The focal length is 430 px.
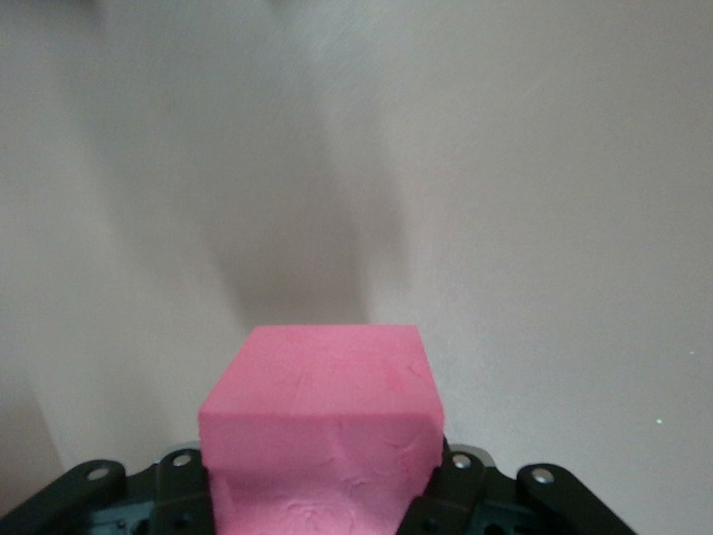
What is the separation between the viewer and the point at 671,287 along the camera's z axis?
0.232m

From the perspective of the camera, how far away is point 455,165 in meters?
0.219

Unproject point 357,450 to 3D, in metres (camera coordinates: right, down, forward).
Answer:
(-0.001, 0.044, 0.105)

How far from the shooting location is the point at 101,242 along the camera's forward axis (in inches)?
8.70

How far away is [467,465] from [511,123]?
0.170m

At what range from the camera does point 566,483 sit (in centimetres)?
10.3

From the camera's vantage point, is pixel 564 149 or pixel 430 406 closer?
pixel 430 406

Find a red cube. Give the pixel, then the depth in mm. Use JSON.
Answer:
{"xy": [322, 435], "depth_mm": 104}

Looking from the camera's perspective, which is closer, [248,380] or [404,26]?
[248,380]

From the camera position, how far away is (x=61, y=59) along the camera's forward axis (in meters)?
0.206

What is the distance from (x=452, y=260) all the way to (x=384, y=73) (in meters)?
0.100

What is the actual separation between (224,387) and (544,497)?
0.083 m

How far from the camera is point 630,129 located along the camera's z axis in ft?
0.716

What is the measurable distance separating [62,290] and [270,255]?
0.111 m

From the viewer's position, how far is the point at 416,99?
0.214 metres

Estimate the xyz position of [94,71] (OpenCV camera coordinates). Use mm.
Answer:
(-129, -97, 208)

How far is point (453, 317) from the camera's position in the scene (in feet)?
0.760

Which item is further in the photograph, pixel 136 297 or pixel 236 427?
pixel 136 297
